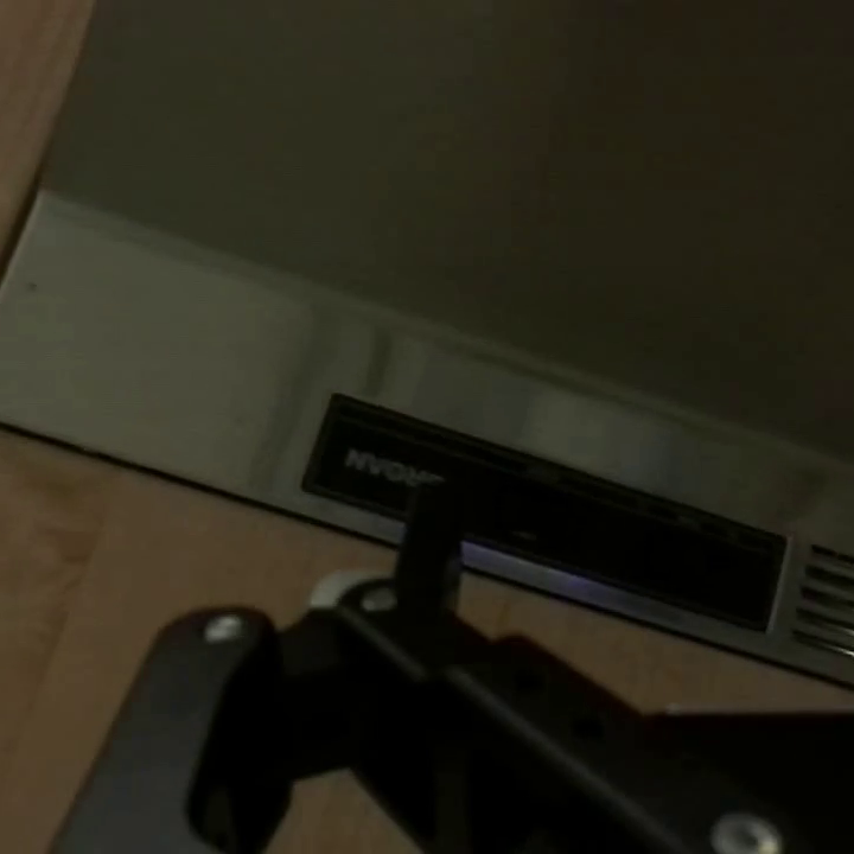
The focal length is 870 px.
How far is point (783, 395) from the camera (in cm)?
26.0
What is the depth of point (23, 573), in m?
0.246
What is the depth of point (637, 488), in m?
0.274
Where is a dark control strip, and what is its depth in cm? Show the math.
Pixel: (588, 534)
Edge pixels: (317, 440), (776, 588)
Size in pixels = √((776 − 317)² + (588 − 440)²) = 482 px
Physical size ≈ 15.0 cm
Depth = focal length × physical size ÷ size in pixels = 870 × 15.0 ÷ 482 = 27.1 cm
